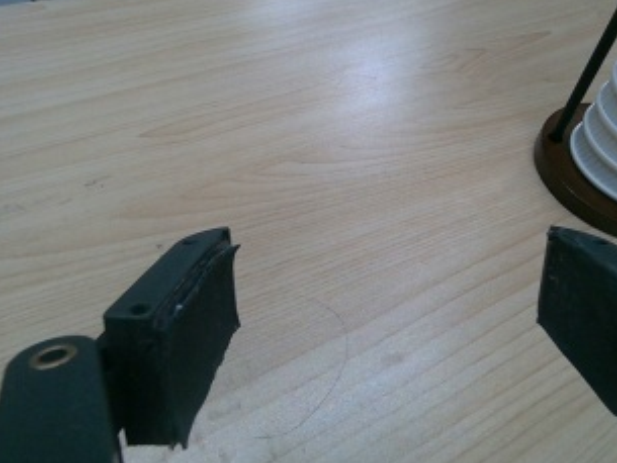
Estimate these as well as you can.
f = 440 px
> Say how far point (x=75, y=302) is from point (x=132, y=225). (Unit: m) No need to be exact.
About 0.04 m.
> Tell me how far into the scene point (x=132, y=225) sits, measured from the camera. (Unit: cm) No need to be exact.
Roughly 22 cm.
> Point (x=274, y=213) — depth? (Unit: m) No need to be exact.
Looks like 0.23 m.
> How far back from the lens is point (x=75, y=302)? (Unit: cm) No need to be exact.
Somewhere near 20 cm.
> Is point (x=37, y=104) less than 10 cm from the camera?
Nope
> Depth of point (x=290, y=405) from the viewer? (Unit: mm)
Point (x=290, y=405) sits about 170 mm away.
